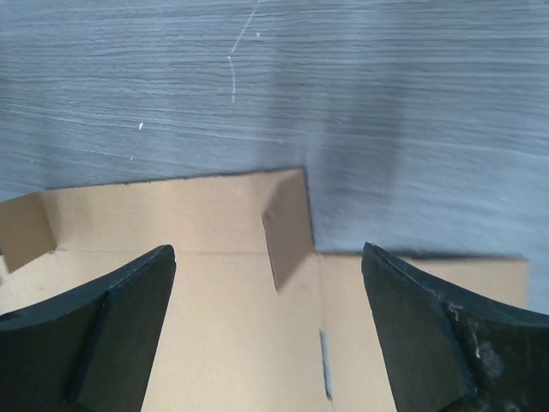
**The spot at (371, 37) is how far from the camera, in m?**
about 0.188 m

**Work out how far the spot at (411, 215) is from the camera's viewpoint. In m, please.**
about 0.206 m

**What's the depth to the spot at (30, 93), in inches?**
about 11.2 in

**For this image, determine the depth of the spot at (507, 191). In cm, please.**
about 18.5 cm

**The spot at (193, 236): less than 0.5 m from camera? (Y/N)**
Y

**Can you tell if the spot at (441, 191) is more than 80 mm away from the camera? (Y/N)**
Y

